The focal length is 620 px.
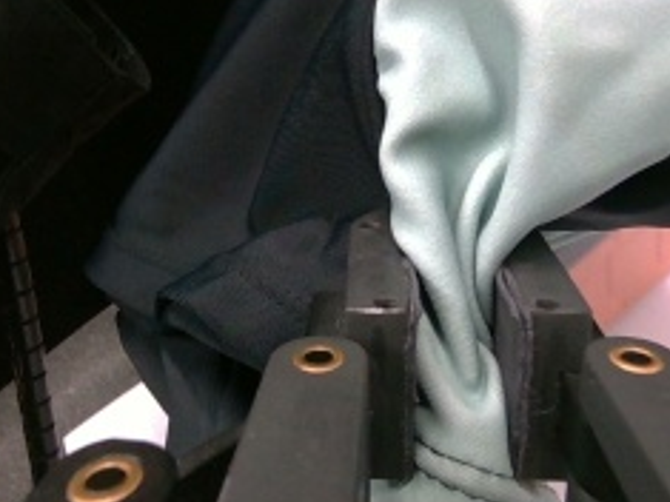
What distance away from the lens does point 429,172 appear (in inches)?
3.55

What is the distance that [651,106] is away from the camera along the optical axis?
0.264 ft

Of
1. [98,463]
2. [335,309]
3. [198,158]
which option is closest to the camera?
[98,463]

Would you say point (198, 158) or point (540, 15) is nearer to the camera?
point (540, 15)

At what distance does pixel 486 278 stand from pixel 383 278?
0.62 inches

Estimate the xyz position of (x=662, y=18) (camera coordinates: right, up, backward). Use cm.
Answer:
(4.3, 3.1, -7.7)

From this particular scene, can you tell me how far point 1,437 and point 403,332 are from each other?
1.578 metres

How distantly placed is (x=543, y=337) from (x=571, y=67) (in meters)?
0.036

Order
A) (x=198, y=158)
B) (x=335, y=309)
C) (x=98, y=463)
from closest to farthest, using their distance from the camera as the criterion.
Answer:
(x=98, y=463) < (x=335, y=309) < (x=198, y=158)

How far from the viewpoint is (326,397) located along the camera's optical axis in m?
0.066

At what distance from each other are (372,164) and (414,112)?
0.040 metres

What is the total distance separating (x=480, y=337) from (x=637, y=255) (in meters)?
0.209

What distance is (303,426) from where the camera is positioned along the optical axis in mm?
62

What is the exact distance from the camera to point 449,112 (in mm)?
89

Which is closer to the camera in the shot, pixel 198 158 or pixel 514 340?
pixel 514 340

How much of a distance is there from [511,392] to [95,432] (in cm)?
32.9

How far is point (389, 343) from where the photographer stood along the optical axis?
0.259 ft

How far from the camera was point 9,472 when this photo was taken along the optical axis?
4.394ft

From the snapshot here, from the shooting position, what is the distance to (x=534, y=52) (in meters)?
0.080

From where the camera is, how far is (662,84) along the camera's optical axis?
79mm

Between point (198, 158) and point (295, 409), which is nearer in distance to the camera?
point (295, 409)

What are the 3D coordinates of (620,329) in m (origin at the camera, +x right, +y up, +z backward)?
(0.136, -0.037, -0.286)

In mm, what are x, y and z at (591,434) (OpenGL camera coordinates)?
(30, -21, -71)
